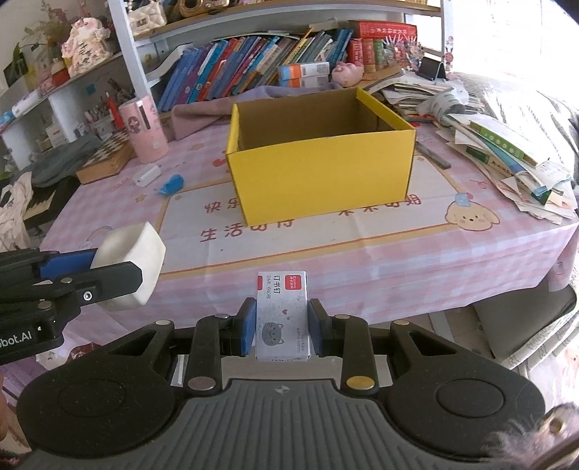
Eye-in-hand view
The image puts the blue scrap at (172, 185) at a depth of 465 millimetres.
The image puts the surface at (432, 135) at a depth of 512 millimetres.
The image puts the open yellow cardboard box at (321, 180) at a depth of 334 millimetres.
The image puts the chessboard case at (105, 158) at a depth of 566 millimetres.
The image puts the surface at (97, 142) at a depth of 678 millimetres.
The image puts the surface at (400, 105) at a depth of 551 millimetres.
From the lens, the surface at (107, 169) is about 575 millimetres away.
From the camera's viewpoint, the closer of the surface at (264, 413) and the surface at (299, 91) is the surface at (264, 413).
